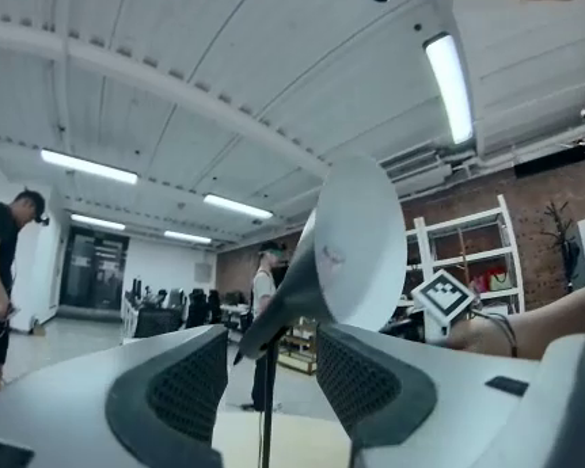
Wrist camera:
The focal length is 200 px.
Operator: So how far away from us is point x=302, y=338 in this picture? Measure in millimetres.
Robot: Approximately 3350 millimetres.
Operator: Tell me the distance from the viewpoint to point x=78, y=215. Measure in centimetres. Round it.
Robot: Approximately 302 centimetres.
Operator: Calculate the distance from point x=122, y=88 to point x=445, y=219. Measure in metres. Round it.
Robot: Approximately 4.12 metres.
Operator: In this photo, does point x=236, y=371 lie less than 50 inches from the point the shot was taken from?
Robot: No.
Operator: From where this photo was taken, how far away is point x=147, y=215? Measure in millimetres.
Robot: Approximately 4132 millimetres.
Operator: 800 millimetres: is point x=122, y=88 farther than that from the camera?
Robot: Yes.
